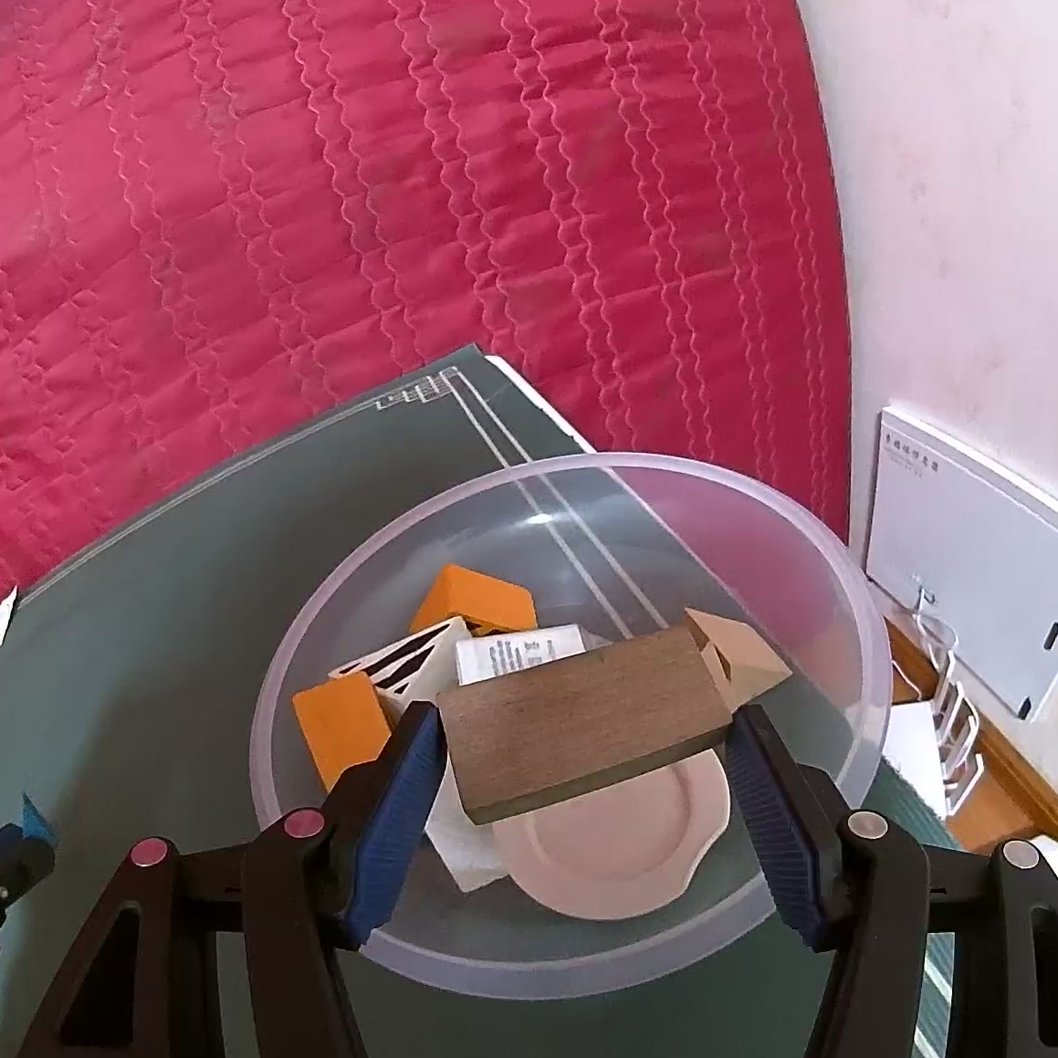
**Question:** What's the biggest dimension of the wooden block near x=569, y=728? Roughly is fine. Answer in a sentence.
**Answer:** Measured along its longest side, the wooden block near x=569, y=728 is about 6 cm.

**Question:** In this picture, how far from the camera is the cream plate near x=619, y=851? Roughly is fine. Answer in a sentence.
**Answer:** Measured from the camera, the cream plate near x=619, y=851 is 14 cm away.

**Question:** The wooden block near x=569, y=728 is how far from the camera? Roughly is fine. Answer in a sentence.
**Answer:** The distance from the camera to the wooden block near x=569, y=728 is 11 cm.

